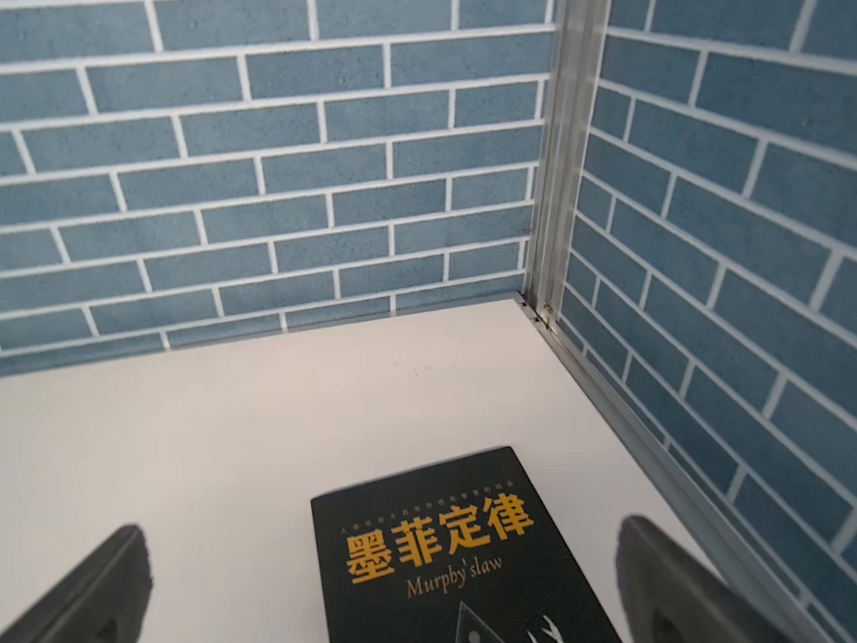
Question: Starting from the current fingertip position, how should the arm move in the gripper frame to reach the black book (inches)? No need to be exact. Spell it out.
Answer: right by two inches; down by eight inches; forward by four inches

